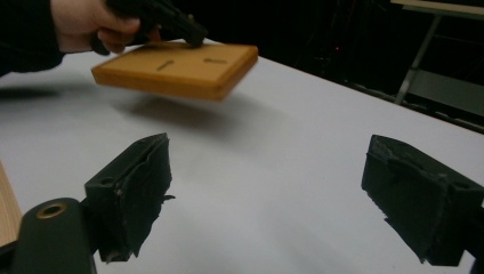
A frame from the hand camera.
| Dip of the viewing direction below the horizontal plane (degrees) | 34 |
